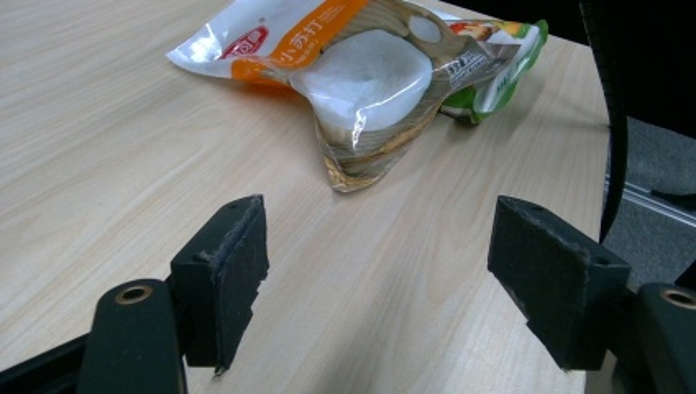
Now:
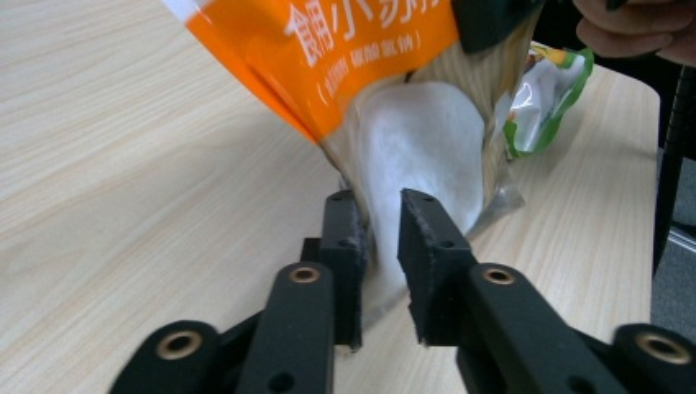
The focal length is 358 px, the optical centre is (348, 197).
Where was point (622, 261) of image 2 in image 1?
[575, 206]
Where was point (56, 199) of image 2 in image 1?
[58, 179]
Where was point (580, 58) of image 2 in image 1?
[534, 28]
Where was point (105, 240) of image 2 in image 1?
[106, 211]
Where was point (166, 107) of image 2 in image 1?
[153, 95]
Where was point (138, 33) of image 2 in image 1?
[122, 31]
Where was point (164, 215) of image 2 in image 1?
[158, 188]
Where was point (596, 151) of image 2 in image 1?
[554, 115]
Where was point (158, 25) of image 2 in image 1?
[140, 23]
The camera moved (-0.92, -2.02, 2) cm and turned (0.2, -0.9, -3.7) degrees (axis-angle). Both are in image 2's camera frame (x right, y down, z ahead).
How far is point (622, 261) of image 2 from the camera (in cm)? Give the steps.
Same point in image 1: (575, 206)
Lens distortion: small
With the camera's turn undone = (575, 206) rotated by (-0.2, 0.9, 3.7) degrees = (582, 222)
Parallax in x = 582 - 622 = -40 px
Pixels from centre = 582 - 348 = 234 px
Depth = (focal length * move right - pixels from centre * move ahead) / parallax = (358 * (-0.92) - 234 * 2) / (-40) = (-329.36 - 468) / (-40) = -797.36 / (-40) = 19.9 cm
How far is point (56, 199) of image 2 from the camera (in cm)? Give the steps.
Same point in image 1: (58, 179)
Lens distortion: small
With the camera's turn undone = (58, 179) rotated by (-0.2, 0.9, 3.7) degrees = (69, 162)
Parallax in y = 162 - 199 = -37 px
Pixels from centre = 162 - 197 = -35 px
Depth = (focal length * move down - pixels from centre * move ahead) / parallax = (358 * (-2.02) - (-35) * 2) / (-37) = (-723.16 - (-70)) / (-37) = -653.16 / (-37) = 17.7 cm
